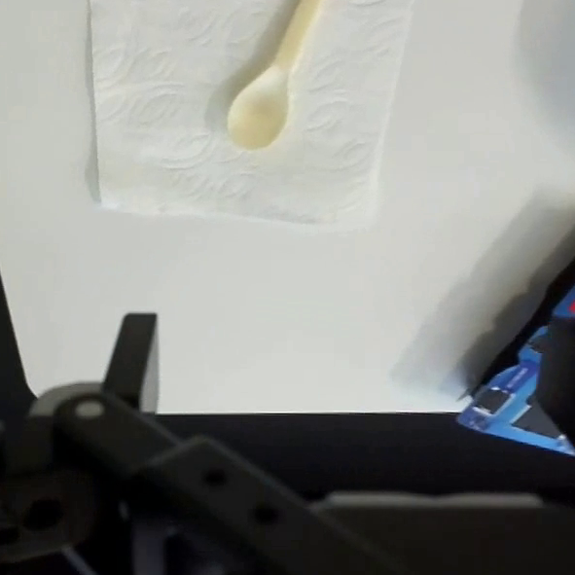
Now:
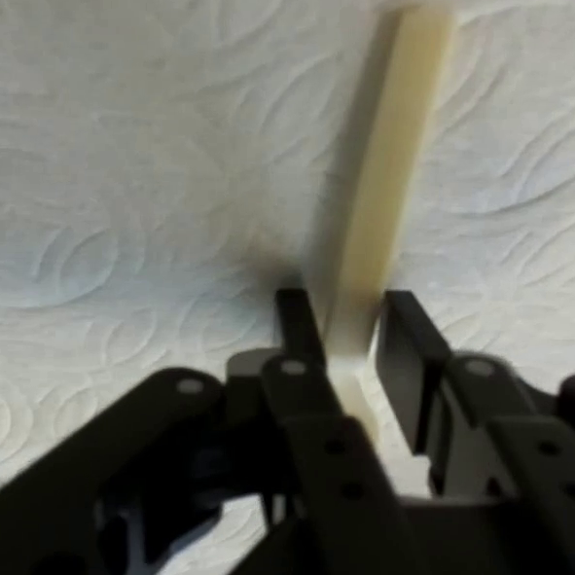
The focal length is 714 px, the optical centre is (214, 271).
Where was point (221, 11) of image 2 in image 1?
out of view
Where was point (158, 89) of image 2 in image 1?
out of view
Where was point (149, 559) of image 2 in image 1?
on the gripper
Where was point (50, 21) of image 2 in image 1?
out of view
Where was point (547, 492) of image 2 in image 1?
on the gripper
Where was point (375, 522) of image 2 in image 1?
on the gripper
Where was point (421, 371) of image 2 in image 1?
on the gripper
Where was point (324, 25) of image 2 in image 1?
out of view
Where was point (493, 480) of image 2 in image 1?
on the gripper
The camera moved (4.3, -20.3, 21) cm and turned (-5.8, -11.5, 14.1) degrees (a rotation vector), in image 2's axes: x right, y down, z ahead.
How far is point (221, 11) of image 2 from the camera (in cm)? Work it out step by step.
Same point in image 1: out of view, so can't triangulate
Estimated depth ≈ 11.5 cm
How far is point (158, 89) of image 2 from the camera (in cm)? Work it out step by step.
Same point in image 1: out of view, so can't triangulate
Estimated depth ≈ 12.4 cm
